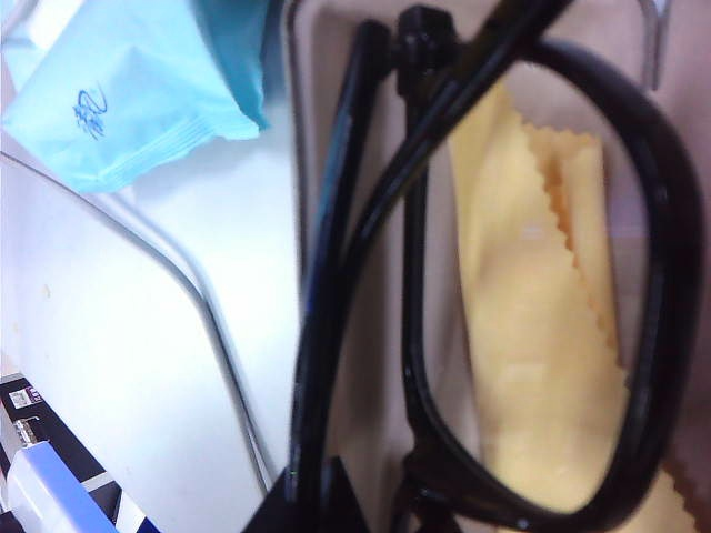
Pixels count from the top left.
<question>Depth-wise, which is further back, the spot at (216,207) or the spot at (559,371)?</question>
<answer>The spot at (216,207)</answer>
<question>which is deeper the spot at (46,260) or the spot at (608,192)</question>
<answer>The spot at (46,260)</answer>
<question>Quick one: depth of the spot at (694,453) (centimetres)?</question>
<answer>10.3 cm</answer>
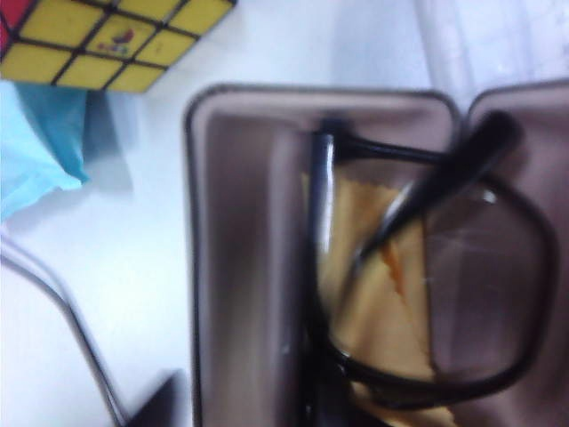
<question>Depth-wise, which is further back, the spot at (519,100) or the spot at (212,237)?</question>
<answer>The spot at (212,237)</answer>
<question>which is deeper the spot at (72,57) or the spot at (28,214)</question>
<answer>The spot at (28,214)</answer>
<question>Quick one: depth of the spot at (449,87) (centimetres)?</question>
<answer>10.7 cm</answer>
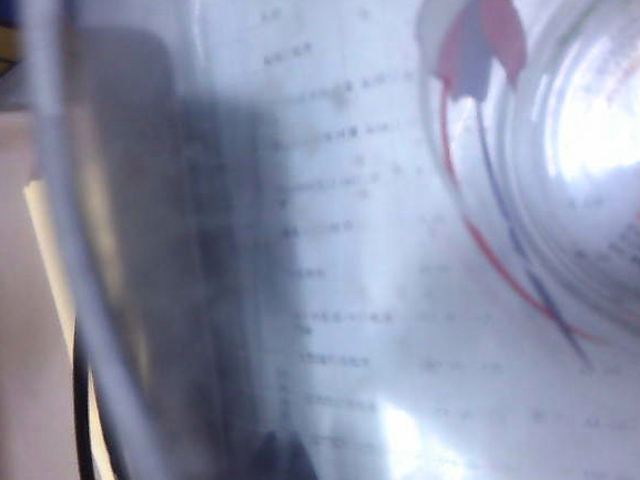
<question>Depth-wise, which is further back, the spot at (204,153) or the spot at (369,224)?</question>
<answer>The spot at (204,153)</answer>
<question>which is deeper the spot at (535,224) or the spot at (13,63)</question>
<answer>The spot at (13,63)</answer>
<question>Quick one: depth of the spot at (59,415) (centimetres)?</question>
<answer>19.0 cm</answer>
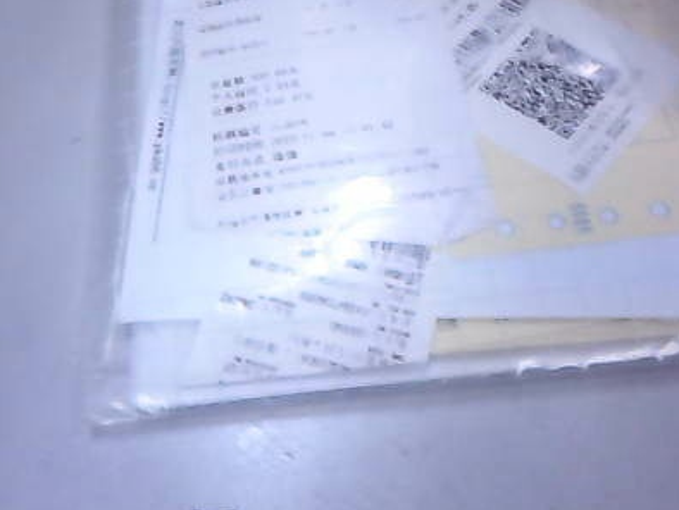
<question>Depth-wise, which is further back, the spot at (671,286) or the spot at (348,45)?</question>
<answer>The spot at (348,45)</answer>
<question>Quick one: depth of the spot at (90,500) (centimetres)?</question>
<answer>18.2 cm</answer>
